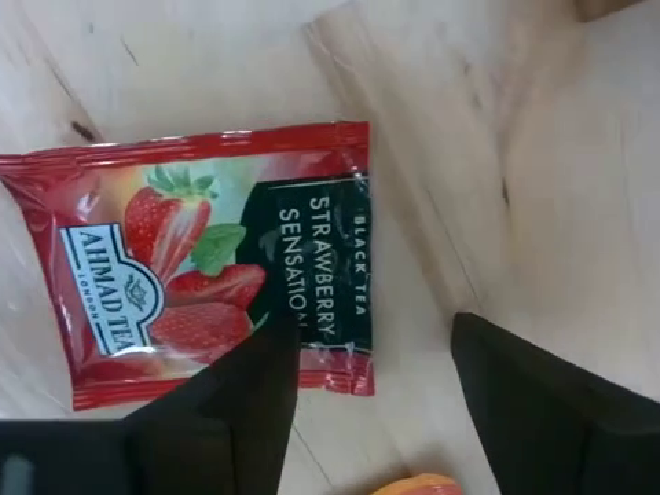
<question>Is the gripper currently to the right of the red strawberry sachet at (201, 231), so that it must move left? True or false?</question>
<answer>true</answer>
